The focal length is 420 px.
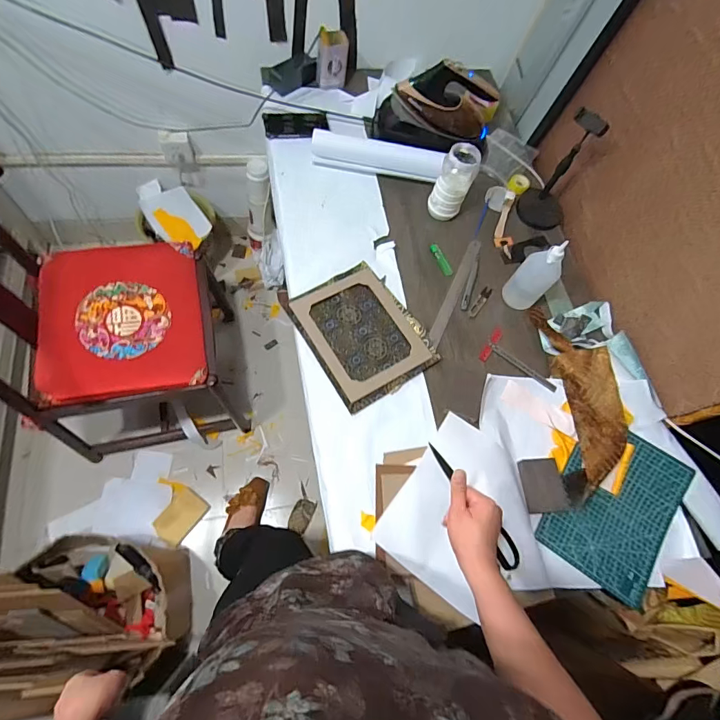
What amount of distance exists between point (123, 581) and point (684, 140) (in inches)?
64.91

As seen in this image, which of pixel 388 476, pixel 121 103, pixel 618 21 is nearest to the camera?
pixel 388 476

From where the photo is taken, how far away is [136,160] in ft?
4.45

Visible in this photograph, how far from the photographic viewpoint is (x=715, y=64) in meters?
0.73

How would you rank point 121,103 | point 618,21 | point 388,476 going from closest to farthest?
point 388,476, point 618,21, point 121,103

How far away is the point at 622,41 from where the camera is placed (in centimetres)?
90.5

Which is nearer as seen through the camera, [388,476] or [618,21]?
[388,476]

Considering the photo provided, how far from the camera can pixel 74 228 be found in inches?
59.99

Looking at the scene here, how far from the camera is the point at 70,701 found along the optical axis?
50.3 cm

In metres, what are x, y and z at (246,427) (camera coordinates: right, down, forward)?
(-0.396, 0.237, 1.460)

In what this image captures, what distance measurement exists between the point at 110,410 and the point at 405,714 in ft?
4.57

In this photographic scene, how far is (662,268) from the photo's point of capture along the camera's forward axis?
2.789 ft

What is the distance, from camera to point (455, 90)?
3.667 ft

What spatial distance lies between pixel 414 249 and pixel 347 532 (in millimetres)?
631

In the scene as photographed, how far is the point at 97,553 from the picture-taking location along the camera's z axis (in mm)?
1174

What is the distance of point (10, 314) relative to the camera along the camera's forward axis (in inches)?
38.79

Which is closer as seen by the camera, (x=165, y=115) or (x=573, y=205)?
(x=573, y=205)

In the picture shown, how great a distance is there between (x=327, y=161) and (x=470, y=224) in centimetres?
39.0

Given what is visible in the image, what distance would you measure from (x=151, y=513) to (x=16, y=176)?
112.1 centimetres

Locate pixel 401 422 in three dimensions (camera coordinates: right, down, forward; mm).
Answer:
(80, 121, 811)

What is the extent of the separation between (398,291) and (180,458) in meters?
0.96

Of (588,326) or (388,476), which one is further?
(588,326)

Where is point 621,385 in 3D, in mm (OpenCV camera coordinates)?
(556, 53, 888)
